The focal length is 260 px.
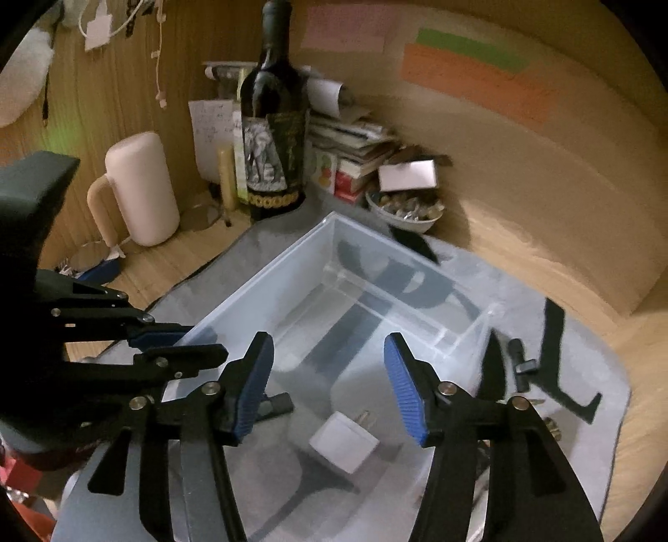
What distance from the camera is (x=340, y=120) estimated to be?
11.37 inches

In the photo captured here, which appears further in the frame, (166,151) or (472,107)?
(166,151)

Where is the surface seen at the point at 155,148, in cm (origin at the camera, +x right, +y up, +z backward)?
(-21.0, 15.6, -23.3)

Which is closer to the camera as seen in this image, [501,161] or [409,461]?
[409,461]

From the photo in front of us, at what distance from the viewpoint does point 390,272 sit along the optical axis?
0.223m

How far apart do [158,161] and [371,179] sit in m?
0.283

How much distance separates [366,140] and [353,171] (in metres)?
0.045

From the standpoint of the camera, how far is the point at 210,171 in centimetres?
37.1

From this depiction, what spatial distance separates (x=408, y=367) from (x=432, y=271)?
0.409ft

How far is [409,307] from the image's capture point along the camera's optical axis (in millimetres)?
236

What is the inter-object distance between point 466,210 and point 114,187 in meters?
0.485

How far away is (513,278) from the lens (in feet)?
0.969

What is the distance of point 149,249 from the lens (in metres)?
0.306

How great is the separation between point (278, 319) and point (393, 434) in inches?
5.59

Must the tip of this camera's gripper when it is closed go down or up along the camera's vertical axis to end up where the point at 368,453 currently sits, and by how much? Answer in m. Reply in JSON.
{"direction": "down", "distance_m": 0.074}

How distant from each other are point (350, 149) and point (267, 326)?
215 millimetres

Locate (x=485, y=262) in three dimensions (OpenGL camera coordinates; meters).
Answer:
(0.221, 0.019, -0.312)

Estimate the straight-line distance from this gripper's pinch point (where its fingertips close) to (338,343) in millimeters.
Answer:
100

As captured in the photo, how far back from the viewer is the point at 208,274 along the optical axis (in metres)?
0.271

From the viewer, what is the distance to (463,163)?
0.301 metres

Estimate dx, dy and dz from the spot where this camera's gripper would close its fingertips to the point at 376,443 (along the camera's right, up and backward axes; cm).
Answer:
(3.0, -6.9, -0.7)

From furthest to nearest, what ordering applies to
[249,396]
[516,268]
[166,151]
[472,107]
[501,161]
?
[516,268] → [166,151] → [501,161] → [472,107] → [249,396]

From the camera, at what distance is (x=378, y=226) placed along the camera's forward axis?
12.34 inches

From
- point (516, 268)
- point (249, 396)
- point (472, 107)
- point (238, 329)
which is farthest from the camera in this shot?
point (516, 268)

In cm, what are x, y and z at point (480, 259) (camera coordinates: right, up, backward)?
(21.4, 2.5, -31.6)

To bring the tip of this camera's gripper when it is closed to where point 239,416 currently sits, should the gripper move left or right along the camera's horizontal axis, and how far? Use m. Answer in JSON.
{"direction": "left", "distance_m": 0.028}
